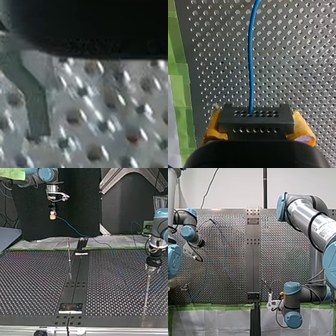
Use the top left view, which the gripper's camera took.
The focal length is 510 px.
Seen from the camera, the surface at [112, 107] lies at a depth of 23.7 cm.
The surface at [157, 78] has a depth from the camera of 24.7 cm.
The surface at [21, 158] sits 22.1 cm from the camera.
